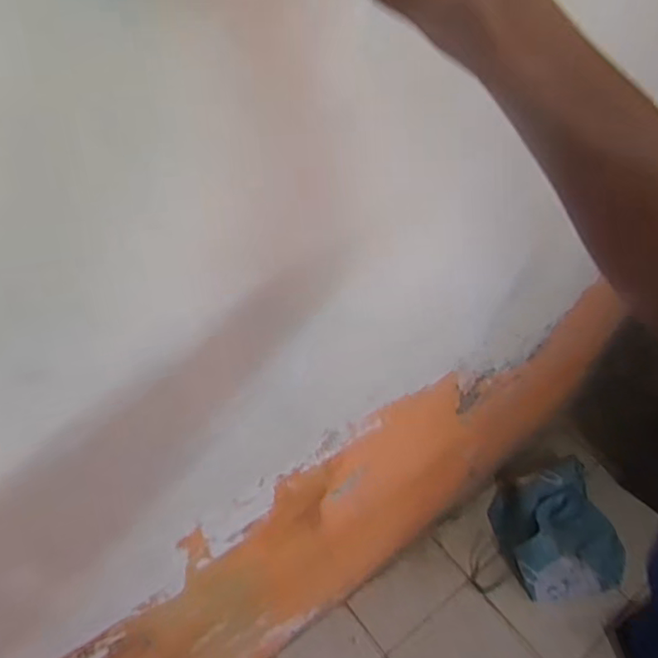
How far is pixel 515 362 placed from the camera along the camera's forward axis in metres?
1.163

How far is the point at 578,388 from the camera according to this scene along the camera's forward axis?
171.6 centimetres

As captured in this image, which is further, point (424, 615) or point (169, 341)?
point (424, 615)

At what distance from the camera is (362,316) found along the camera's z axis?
27.84 inches

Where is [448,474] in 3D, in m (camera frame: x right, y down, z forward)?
(0.314, 0.382, 1.567)

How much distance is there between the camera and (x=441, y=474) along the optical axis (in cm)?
154.5

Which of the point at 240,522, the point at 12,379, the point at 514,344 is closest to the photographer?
the point at 12,379

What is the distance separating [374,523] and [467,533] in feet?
1.231

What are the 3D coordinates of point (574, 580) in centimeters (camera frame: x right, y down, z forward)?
(64.8, 66.3, 157.3)

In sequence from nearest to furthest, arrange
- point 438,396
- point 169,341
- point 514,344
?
point 169,341 < point 514,344 < point 438,396

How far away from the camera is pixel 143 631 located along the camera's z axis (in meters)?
0.846

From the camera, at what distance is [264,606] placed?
1.089 metres

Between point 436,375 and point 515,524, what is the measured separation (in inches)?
38.73

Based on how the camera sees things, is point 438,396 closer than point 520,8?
No

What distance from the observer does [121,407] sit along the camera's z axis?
48.7 cm

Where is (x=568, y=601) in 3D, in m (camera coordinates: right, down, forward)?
(0.631, 0.715, 1.568)

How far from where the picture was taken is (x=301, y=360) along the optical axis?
0.655 meters

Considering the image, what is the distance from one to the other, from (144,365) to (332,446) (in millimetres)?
418

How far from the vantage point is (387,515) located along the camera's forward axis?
1460 mm

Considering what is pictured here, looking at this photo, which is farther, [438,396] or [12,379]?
[438,396]

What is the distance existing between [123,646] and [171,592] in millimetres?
110

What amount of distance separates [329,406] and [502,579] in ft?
3.615

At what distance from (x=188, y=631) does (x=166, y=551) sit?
12.50 inches
